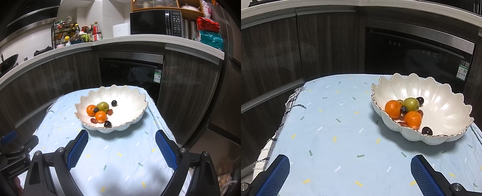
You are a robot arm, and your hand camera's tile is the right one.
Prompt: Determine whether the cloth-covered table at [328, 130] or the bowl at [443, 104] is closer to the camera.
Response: the cloth-covered table

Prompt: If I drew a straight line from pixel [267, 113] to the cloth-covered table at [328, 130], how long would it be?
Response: approx. 43.7 cm

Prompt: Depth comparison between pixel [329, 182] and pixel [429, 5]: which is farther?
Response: pixel [429, 5]

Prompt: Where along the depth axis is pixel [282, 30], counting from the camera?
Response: approx. 49.5 cm

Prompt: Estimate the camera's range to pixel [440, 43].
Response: approx. 54.2 cm

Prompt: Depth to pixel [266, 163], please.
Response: approx. 22.9 cm

